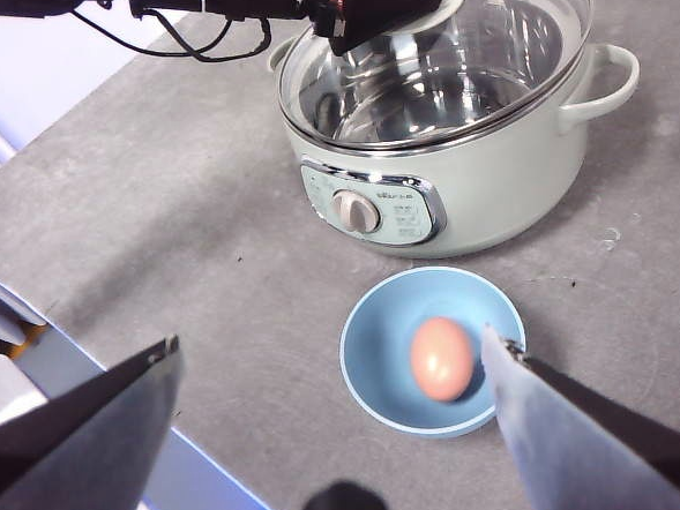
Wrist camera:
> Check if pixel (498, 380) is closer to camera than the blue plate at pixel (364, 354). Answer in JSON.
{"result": true}
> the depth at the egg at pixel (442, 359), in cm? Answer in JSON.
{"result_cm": 35.2}
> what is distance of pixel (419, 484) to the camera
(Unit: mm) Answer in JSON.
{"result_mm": 345}
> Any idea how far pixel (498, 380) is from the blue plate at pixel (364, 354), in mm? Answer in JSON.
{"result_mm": 251}
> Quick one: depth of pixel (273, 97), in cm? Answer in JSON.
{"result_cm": 67.4}
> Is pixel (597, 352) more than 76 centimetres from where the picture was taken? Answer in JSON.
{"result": false}
